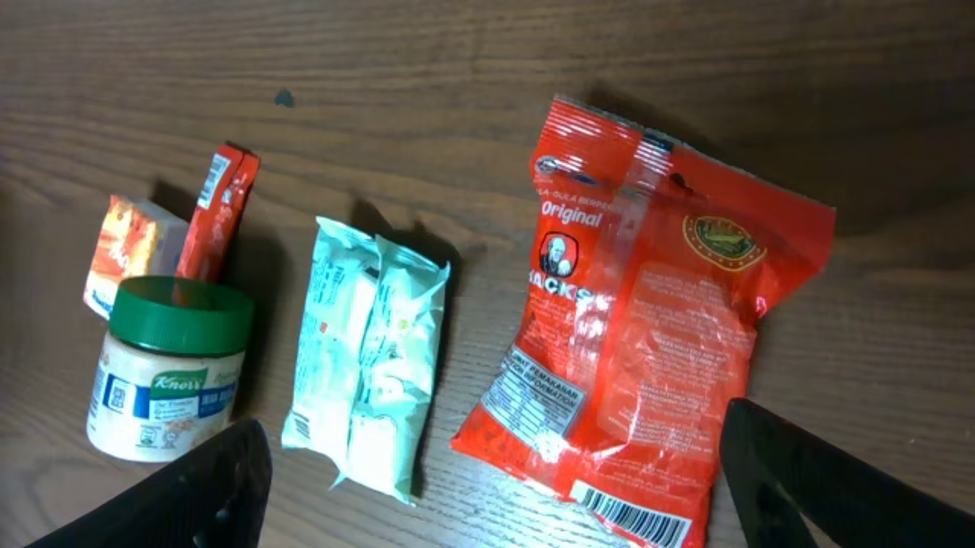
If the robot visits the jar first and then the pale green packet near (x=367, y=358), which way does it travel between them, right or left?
Right

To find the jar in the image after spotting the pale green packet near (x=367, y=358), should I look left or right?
Left

